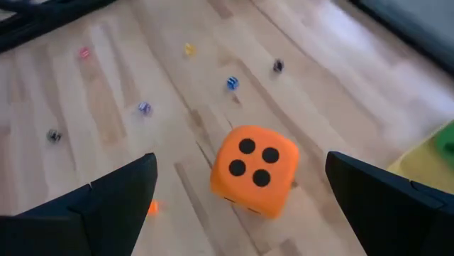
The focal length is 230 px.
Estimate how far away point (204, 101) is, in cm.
36.4
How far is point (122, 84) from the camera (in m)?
0.400
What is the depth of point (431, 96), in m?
0.321
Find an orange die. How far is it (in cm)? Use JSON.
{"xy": [254, 167], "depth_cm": 22.8}
